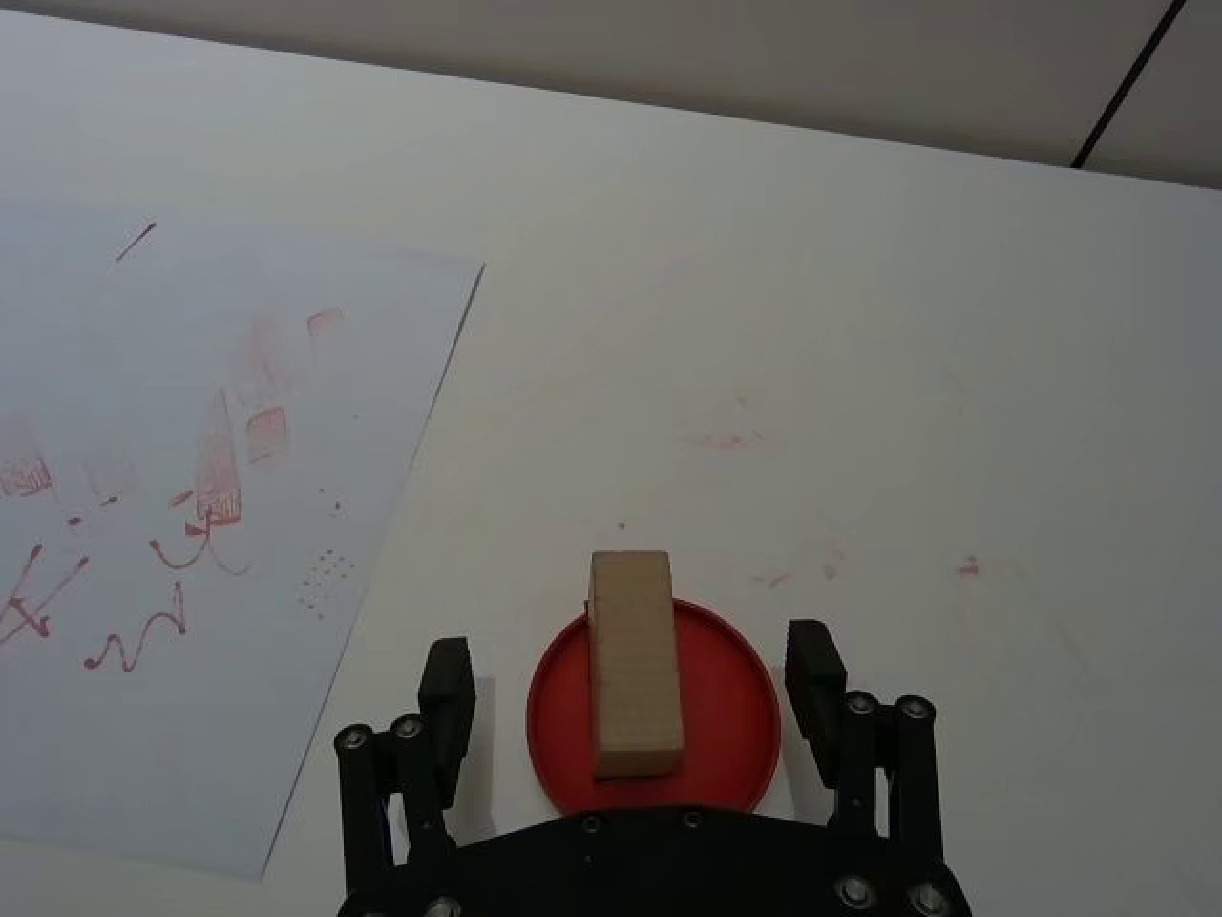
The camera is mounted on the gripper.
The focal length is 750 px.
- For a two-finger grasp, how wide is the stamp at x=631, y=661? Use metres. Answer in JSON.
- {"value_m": 0.021}
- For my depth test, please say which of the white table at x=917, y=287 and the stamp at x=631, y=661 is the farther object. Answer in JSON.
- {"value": "white table"}
